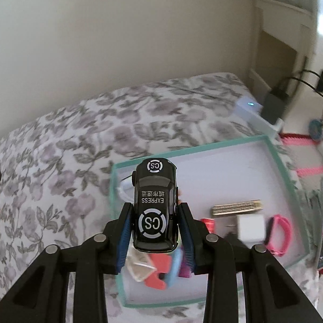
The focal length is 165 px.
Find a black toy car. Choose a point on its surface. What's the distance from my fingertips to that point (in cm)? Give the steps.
Where the fingertips would meet: pixel (155, 209), depth ≈ 12.9 cm
Black toy car: pixel (154, 205), depth ≈ 10.0 cm
Ahead = object depth − fingertip depth = 10.0 − 12.9 = -2.9 cm
Right of the fingertips ≈ -0.1 cm
Down from the fingertips ≈ -1.1 cm
Distance = √(ahead² + right² + down²) = √((-2.9)² + (-0.1)² + (-1.1)²) = 3.1 cm
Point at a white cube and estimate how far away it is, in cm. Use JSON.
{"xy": [249, 228], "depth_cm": 18.3}
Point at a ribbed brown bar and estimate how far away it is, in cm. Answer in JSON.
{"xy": [236, 206], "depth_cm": 20.9}
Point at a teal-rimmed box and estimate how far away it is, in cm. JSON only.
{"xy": [279, 164], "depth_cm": 22.5}
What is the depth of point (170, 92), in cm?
39.7
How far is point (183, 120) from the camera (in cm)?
33.9
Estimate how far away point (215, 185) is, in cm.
25.2
